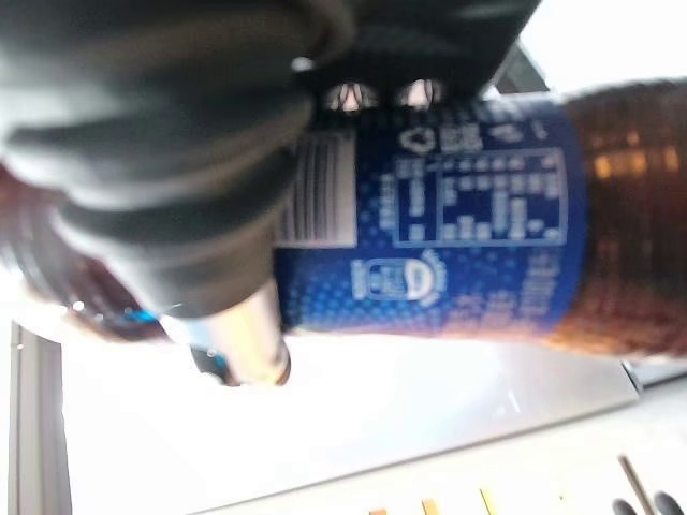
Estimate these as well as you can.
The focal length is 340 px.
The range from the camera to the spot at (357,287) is 0.075m.
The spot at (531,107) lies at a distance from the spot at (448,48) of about 0.023m.
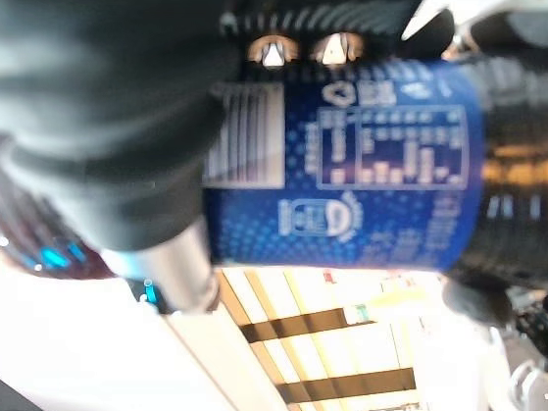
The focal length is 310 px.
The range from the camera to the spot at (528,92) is 0.088m.
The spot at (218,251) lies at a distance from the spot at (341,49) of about 0.071m.
